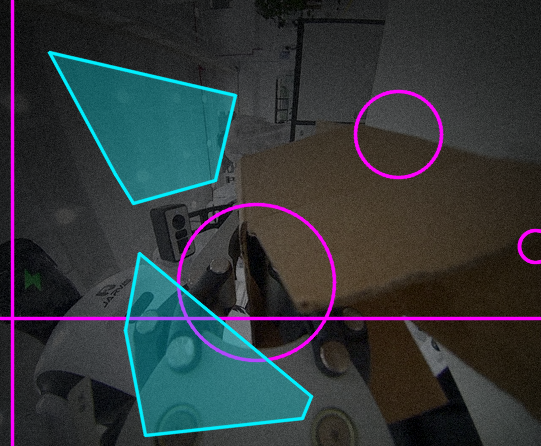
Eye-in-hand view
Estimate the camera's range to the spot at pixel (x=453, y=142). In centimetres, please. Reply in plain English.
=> The distance between the lens and the spot at pixel (x=453, y=142) is 24.1cm.
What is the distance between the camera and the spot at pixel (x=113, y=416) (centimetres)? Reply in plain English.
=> The estimated depth of the spot at pixel (x=113, y=416) from the camera is 31.7cm.
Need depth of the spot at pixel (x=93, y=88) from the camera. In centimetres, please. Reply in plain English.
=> The spot at pixel (x=93, y=88) appears at a camera distance of 385.5cm.
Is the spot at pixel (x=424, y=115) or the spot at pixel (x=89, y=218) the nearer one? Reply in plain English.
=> Comparing the spot at pixel (x=424, y=115) and the spot at pixel (x=89, y=218), the smaller distance from the camera belongs to the spot at pixel (x=424, y=115).
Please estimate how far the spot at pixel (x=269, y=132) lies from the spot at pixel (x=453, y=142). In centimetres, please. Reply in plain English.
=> Measured in 3D, the distance from the spot at pixel (x=269, y=132) to the spot at pixel (x=453, y=142) is 123.7cm.
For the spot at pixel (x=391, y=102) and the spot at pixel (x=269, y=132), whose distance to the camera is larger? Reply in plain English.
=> Seen from the camera, of the spot at pixel (x=391, y=102) and the spot at pixel (x=269, y=132) the further one is the spot at pixel (x=269, y=132).
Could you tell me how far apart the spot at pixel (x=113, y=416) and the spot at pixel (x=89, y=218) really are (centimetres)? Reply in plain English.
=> The real-world distance between the spot at pixel (x=113, y=416) and the spot at pixel (x=89, y=218) is approximately 474.3cm.
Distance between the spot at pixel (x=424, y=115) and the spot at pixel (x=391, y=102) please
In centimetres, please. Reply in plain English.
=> Straight-line distance, the spot at pixel (x=424, y=115) to the spot at pixel (x=391, y=102): 15.4cm.
